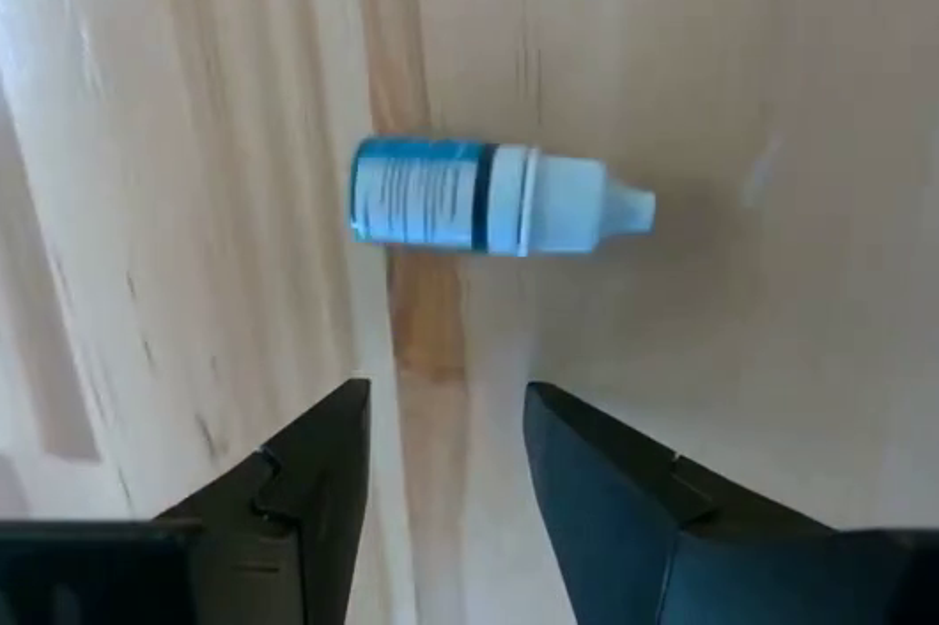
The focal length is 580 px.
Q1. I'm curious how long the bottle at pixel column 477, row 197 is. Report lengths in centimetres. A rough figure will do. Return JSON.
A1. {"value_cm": 5}

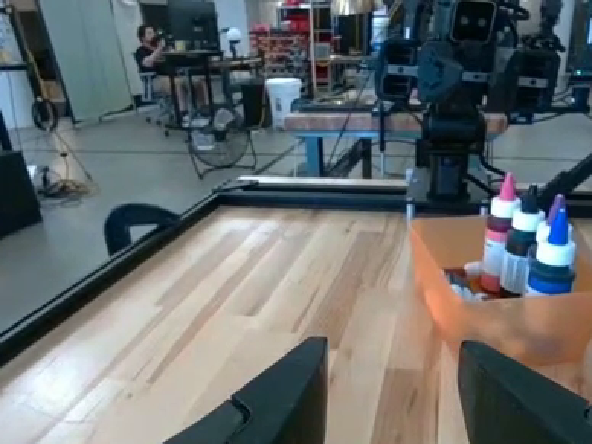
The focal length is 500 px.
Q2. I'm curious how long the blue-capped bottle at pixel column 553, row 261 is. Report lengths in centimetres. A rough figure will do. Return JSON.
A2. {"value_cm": 6}

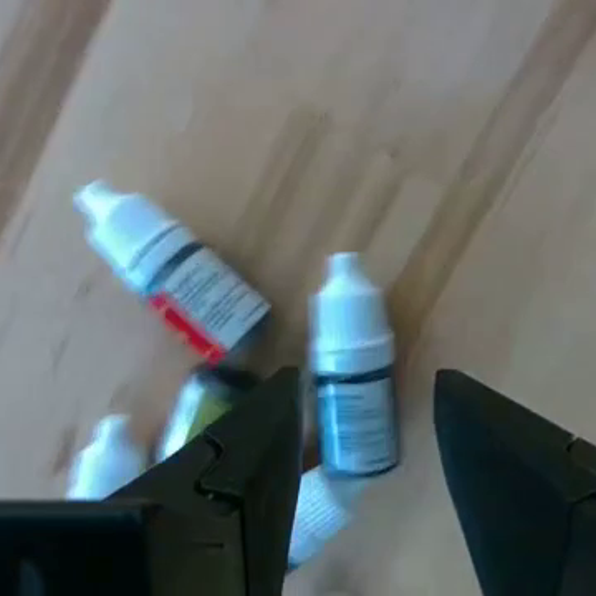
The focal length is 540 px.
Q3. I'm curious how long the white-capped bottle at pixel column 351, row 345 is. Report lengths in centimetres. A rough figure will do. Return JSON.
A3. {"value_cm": 5}

